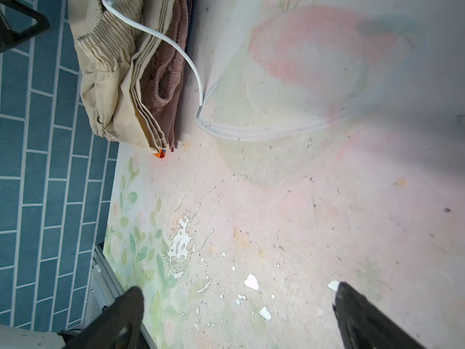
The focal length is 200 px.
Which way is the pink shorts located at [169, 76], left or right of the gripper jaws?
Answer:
For the pink shorts located at [169, 76], it's left.
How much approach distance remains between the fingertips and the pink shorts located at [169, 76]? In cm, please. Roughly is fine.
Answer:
Roughly 29 centimetres.
